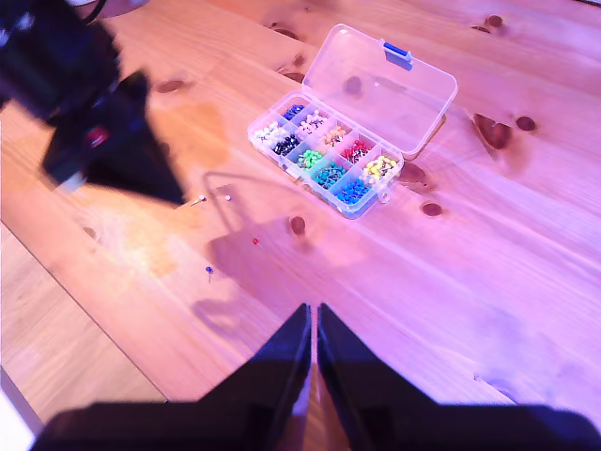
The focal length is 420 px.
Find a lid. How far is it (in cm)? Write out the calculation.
Position in the image: (395, 94)
Edges: (320, 50), (438, 120)
Span in the image = √((438 − 320)² + (120 − 50)²) = 137 px
Real span ≈ 12.1 cm
Depth = focal length × real span / span in the image = 420 × 12.1 / 137 = 37.1 cm
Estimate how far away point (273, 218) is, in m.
0.34
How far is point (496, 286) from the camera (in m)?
0.28
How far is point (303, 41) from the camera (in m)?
0.44
